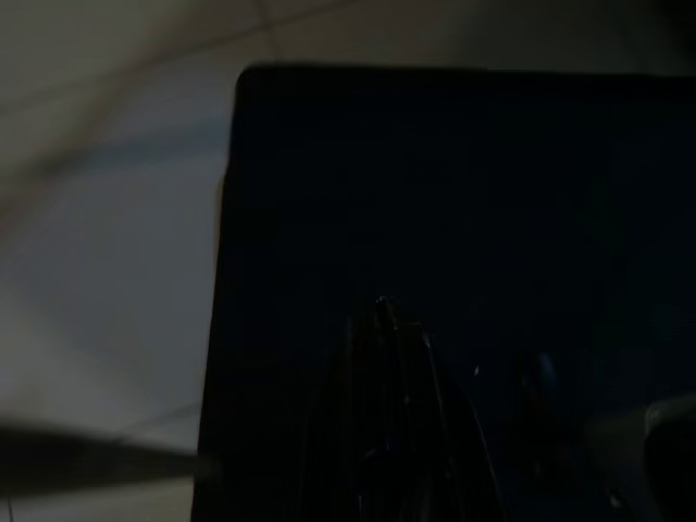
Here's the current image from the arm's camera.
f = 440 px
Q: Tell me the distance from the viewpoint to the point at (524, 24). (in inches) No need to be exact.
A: 31
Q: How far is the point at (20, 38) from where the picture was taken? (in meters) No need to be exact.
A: 0.82
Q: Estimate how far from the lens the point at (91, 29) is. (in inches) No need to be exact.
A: 32
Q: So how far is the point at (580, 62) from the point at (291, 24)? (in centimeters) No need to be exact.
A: 53
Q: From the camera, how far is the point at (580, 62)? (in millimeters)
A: 777
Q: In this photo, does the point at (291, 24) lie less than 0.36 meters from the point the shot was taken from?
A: no
